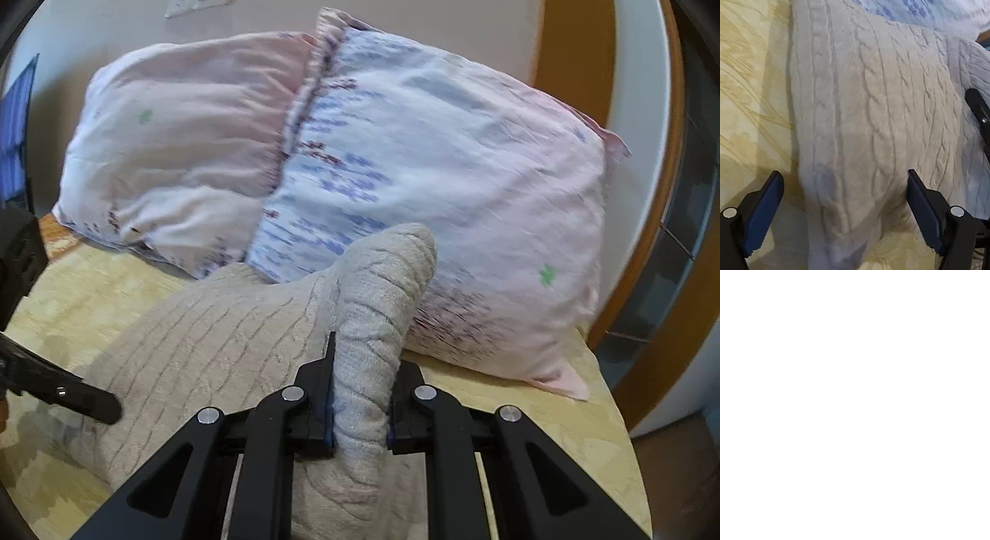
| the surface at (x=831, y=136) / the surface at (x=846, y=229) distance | 2.1 inches |
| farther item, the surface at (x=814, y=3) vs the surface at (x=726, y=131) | the surface at (x=814, y=3) |
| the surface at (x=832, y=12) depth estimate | 4.9 inches |
